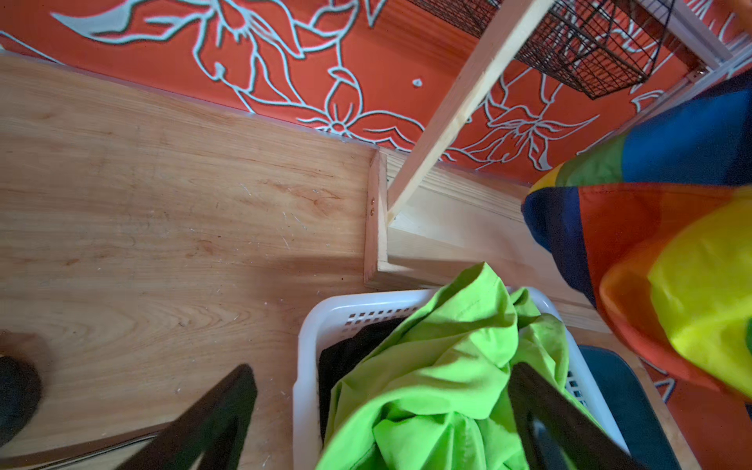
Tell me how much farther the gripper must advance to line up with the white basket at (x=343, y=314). 12.6 cm
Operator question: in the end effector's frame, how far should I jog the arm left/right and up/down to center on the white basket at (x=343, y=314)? Left by 3.5 cm / down by 9.4 cm
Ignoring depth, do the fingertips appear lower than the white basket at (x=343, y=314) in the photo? Yes
